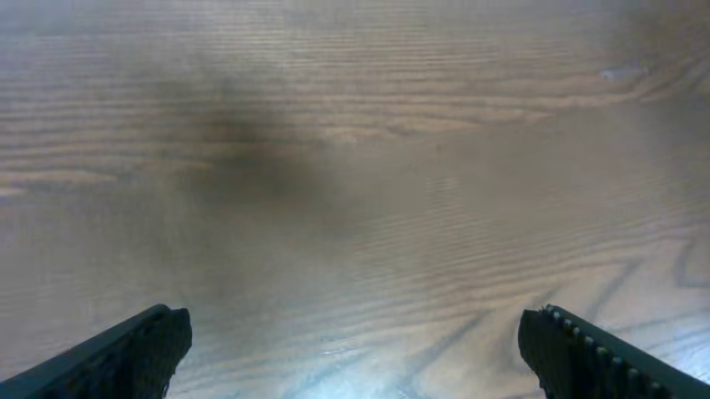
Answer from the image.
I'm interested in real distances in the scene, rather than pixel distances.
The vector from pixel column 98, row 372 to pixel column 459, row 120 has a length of 37.3 centimetres.
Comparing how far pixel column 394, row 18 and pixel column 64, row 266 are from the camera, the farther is pixel column 394, row 18.
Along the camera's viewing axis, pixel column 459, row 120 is 38.3 centimetres out.
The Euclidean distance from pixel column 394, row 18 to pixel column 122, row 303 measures 38.1 centimetres.
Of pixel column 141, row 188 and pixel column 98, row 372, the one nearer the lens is pixel column 98, row 372.
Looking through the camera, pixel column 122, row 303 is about 26.2 centimetres away.
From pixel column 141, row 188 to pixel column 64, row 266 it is 7.5 centimetres.
